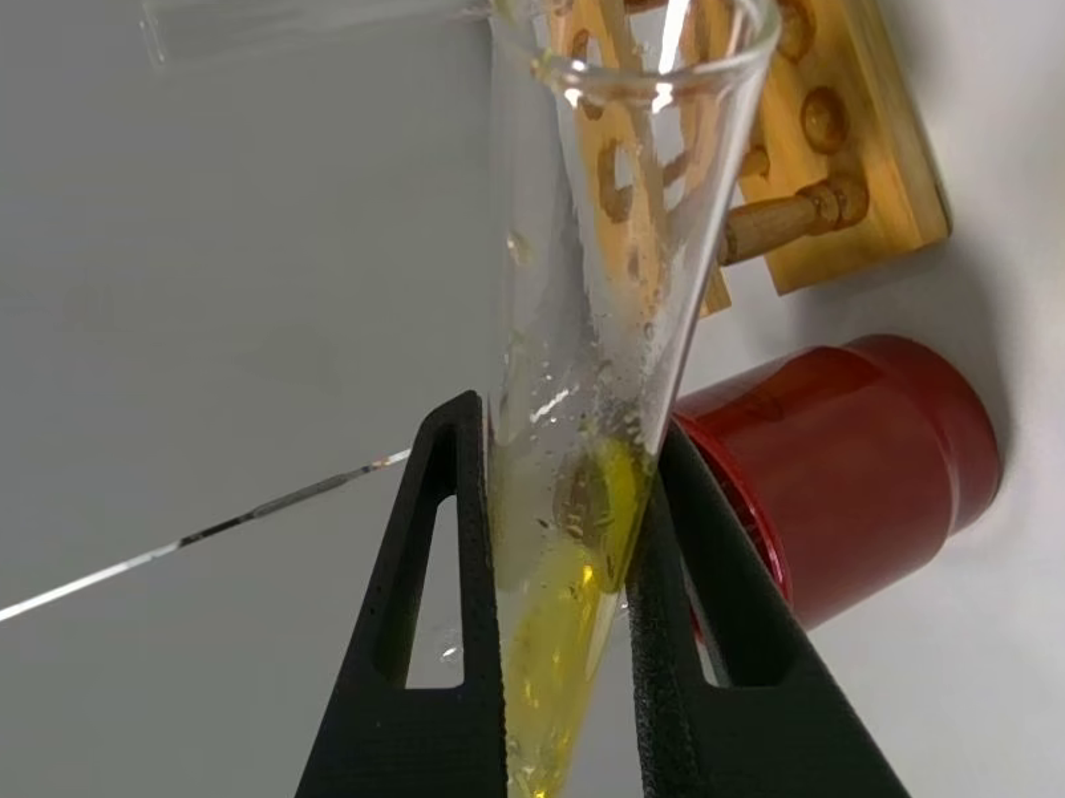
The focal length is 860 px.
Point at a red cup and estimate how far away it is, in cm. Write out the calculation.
Location: (843, 436)
Opposite edges: (795, 355), (921, 564)
Size in the image = sqrt((921 - 795)^2 + (564 - 355)^2) = 244 px
Real size: about 7.2 cm
Depth = focal length * real size / size in the image = 860 * 7.2 / 244 = 25.4 cm
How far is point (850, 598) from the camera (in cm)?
24.4
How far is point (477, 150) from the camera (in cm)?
44.1
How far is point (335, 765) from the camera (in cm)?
7.5
